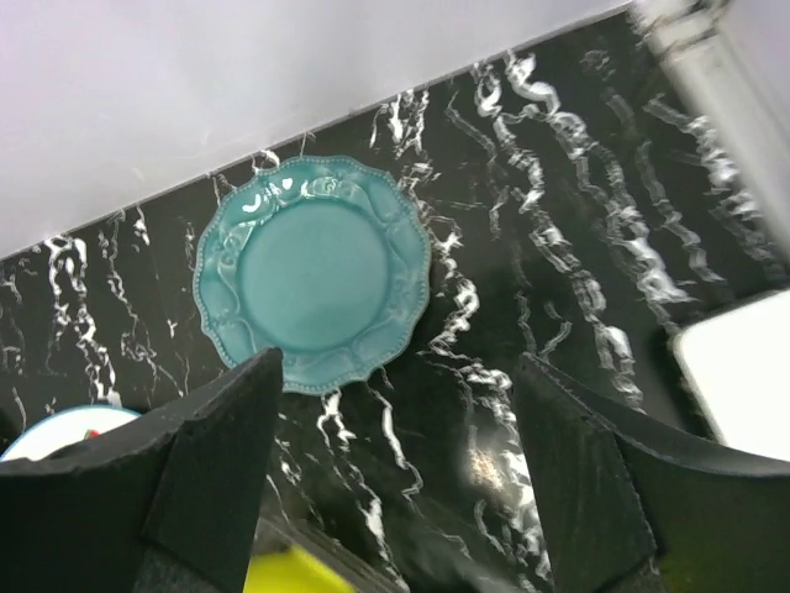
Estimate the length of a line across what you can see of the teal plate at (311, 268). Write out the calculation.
Actual size ≈ 20.2 cm
Edge pixels: (208, 226), (418, 317)
Size in pixels = √((418 − 208)² + (317 − 226)²) = 229 px
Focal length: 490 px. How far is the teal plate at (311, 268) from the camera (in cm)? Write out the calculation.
Depth = focal length × actual size ÷ size in pixels = 490 × 20.2 ÷ 229 = 43.2 cm
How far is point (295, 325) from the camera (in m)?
0.413
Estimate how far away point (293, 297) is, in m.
0.419
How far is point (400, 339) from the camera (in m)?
0.385
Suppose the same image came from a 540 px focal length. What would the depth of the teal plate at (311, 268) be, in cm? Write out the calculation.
Depth = focal length × actual size ÷ size in pixels = 540 × 20.2 ÷ 229 = 47.6 cm
